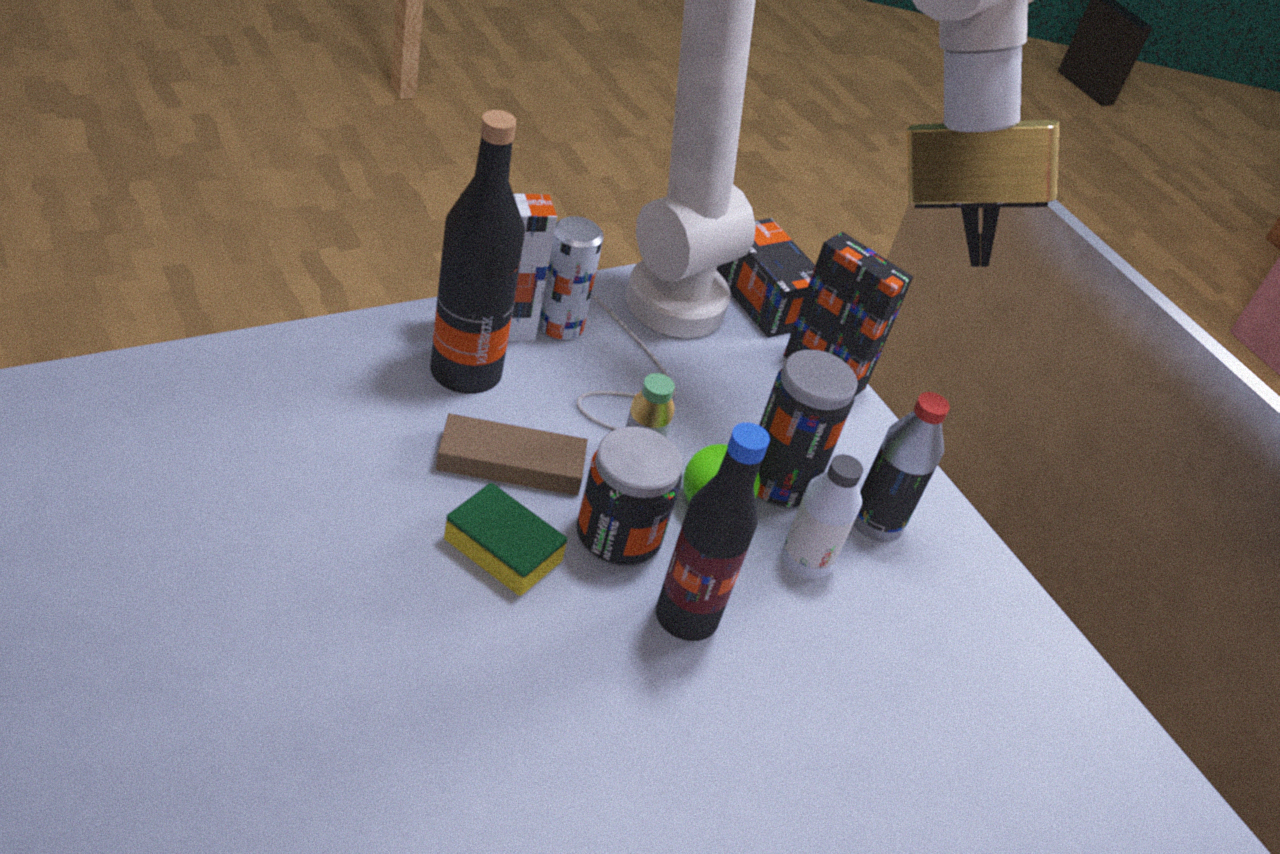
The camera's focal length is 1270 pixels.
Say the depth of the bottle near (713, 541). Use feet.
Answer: 3.4 feet
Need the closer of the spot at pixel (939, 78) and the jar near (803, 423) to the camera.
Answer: The jar near (803, 423)
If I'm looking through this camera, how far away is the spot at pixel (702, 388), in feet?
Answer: 4.5 feet
